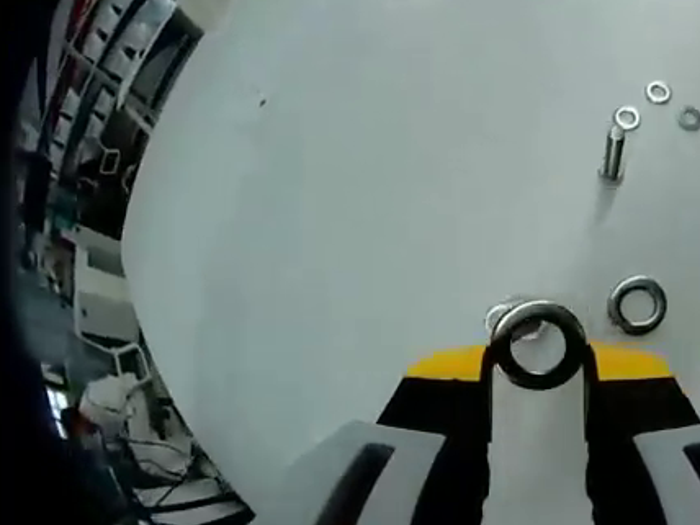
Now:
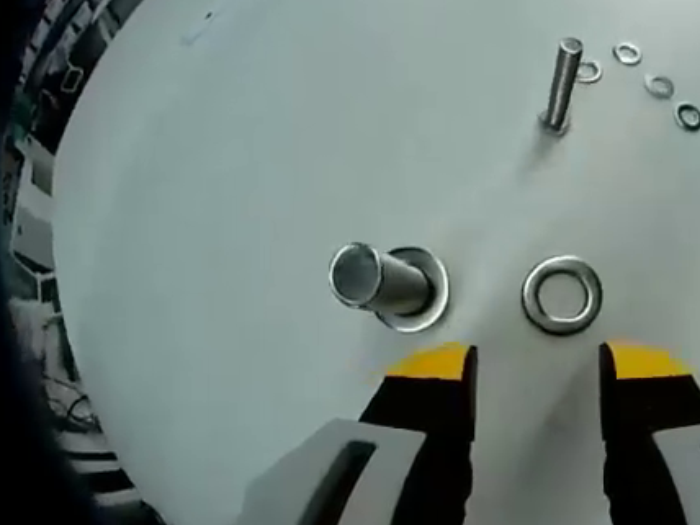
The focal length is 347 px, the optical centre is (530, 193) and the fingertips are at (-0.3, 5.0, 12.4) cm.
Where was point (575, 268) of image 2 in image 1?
[645, 284]
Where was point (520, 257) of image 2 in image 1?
[604, 281]
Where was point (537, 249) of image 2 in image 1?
[615, 273]
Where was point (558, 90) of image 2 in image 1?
[612, 151]
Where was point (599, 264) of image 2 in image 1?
[661, 278]
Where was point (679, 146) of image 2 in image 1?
out of view
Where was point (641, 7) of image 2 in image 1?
[661, 37]
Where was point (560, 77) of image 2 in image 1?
[613, 142]
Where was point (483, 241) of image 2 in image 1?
[573, 275]
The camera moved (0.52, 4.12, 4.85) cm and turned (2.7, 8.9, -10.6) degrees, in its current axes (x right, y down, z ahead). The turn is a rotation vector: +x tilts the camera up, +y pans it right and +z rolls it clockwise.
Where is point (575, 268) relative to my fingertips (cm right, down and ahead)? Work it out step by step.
Match in image 1: (645, 284)
Lens distortion: too large to triangulate
Depth ≈ 15.7 cm
Right of the camera = (x − centre x) × depth ÷ focal length = (575 − 530) × 15.7 ÷ 347 = 2.0 cm
Down from the camera = (y − centre y) × depth ÷ focal length = (268 − 193) × 15.7 ÷ 347 = 3.4 cm
From the fingertips = (right, down, depth) − fingertips = (2.0, 3.4, 15.7) − (-0.3, 5.0, 12.4) = (2.3, -1.6, 3.3) cm
If I closed now, would that point be between the fingertips? no
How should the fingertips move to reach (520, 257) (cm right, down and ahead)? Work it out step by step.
Match in image 1: (604, 281)
Lens distortion: too large to triangulate
Depth ≈ 15.8 cm
Right of the camera = (x − centre x) × depth ÷ focal length = (520 − 530) × 15.8 ÷ 347 = -0.5 cm
Down from the camera = (y − centre y) × depth ÷ focal length = (257 − 193) × 15.8 ÷ 347 = 2.9 cm
From the fingertips = (right, down, depth) − fingertips = (-0.5, 2.9, 15.8) − (-0.3, 5.0, 12.4) = (-0.2, -2.1, 3.4) cm
If I closed now, would that point be between the fingertips? no
